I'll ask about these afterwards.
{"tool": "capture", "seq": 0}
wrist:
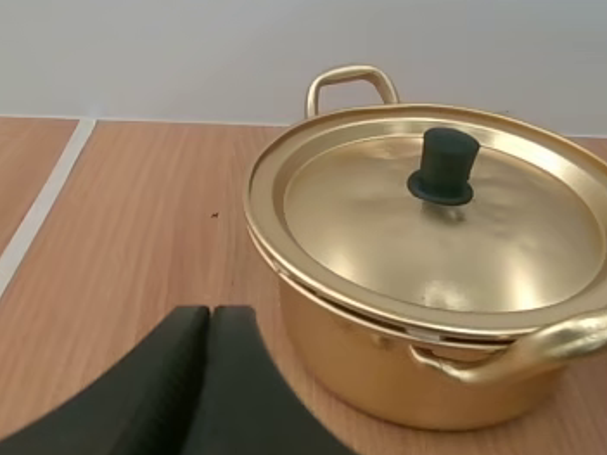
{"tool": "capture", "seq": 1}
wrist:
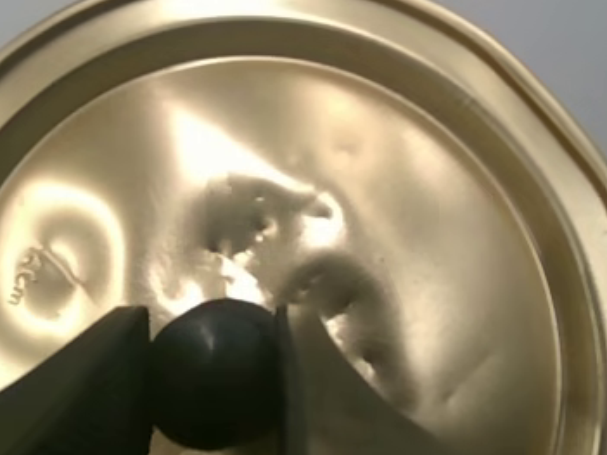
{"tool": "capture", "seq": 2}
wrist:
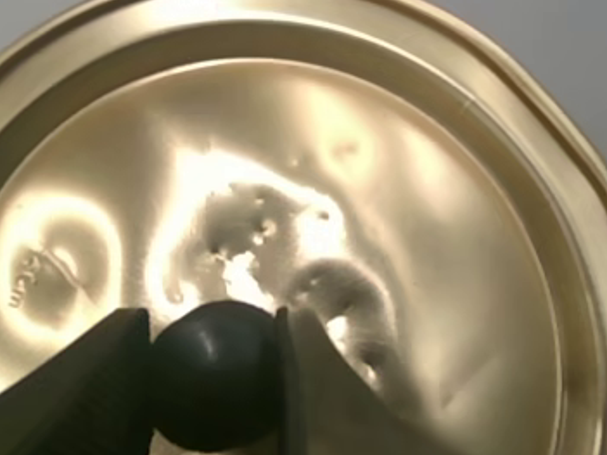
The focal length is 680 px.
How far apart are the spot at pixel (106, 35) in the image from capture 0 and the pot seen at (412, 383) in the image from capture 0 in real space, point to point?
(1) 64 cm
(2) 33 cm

(2)

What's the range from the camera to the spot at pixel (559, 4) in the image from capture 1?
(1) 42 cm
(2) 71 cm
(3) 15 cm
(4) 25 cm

(4)

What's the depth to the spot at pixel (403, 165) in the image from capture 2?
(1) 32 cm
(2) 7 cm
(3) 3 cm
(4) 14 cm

(4)

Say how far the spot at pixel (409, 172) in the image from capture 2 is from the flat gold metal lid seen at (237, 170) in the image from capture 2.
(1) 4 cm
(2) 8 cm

(1)

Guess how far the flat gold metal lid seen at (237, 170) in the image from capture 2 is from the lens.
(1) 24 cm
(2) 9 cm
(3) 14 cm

(3)

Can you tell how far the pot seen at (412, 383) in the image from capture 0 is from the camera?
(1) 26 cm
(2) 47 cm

(1)

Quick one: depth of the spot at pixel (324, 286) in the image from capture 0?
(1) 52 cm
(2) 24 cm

(2)

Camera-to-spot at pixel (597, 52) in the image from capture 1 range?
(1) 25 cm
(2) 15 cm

(1)

